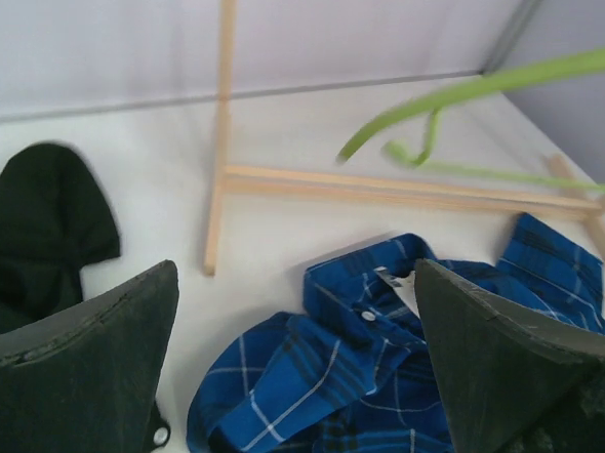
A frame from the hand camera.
the surface at [286, 164] depth value (cm): 61
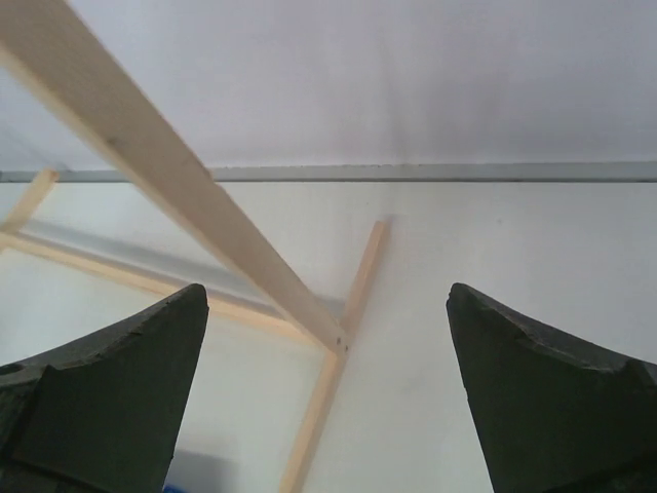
the surface at [148, 394] depth value (cm): 10
